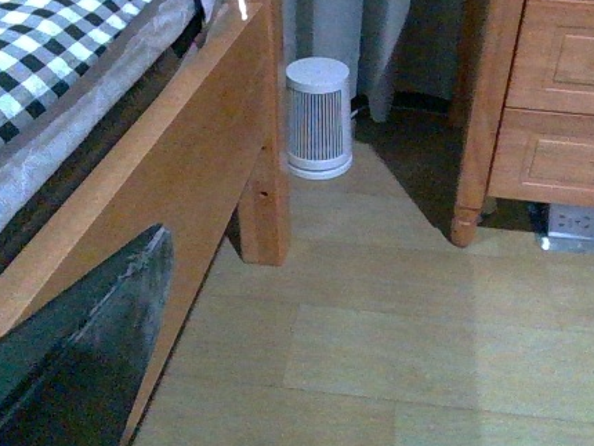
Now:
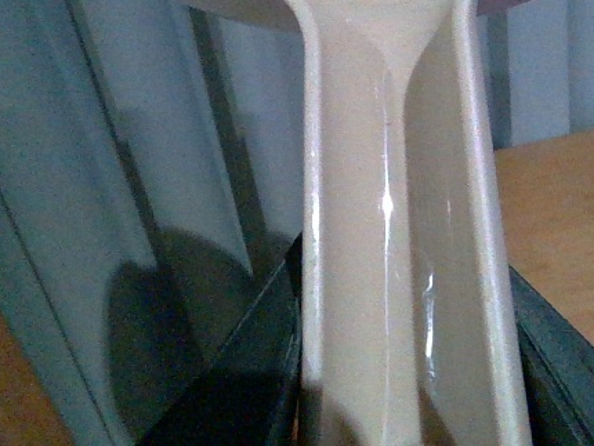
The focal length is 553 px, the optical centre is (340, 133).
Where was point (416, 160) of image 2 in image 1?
out of view
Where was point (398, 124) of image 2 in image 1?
out of view
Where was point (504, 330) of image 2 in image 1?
moved
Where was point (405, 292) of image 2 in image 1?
out of view
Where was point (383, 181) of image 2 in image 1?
out of view
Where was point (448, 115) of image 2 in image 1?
out of view
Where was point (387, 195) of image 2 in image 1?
out of view
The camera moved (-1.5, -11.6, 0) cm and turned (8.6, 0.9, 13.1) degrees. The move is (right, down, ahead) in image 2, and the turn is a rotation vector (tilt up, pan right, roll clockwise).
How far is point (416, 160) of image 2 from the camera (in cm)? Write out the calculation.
In image 1: out of view, so can't triangulate
Estimated depth ≈ 9.5 cm
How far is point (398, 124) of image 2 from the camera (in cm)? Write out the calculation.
In image 1: out of view, so can't triangulate
Estimated depth ≈ 10.3 cm
